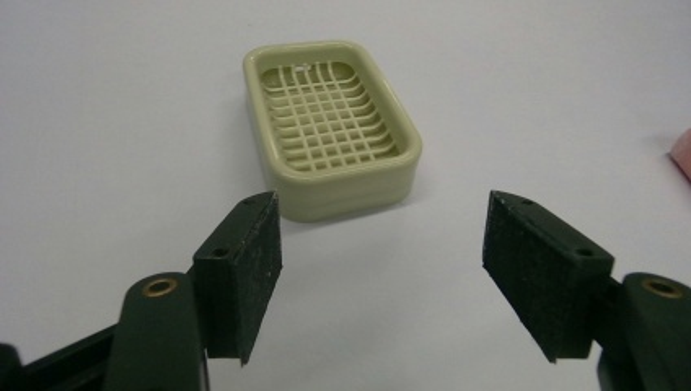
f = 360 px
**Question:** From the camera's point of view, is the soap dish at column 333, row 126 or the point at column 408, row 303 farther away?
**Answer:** The soap dish at column 333, row 126, by depth.

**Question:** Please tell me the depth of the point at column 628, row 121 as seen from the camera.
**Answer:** The depth is 27.6 cm.

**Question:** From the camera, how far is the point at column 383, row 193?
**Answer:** About 19.4 cm from the camera.

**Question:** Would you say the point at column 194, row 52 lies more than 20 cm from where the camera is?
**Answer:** yes

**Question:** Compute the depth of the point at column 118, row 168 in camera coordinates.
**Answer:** Roughly 20.4 cm.

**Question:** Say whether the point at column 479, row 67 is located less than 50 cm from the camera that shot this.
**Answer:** yes

